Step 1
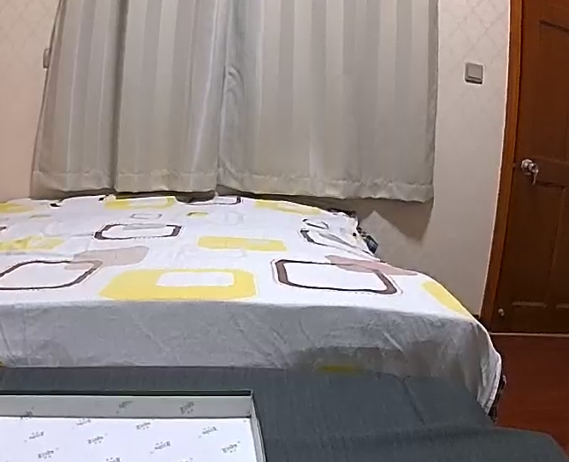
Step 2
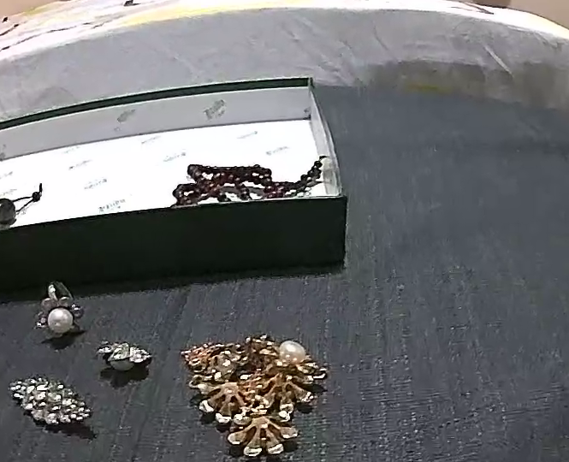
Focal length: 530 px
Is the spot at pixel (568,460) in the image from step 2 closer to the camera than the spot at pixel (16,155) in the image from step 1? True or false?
true
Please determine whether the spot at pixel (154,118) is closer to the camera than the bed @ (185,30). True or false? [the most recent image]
true
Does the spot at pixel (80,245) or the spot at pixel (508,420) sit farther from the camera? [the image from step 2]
the spot at pixel (80,245)
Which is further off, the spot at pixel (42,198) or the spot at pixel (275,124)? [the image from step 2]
the spot at pixel (275,124)
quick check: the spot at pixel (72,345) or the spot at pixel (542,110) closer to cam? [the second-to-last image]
the spot at pixel (72,345)
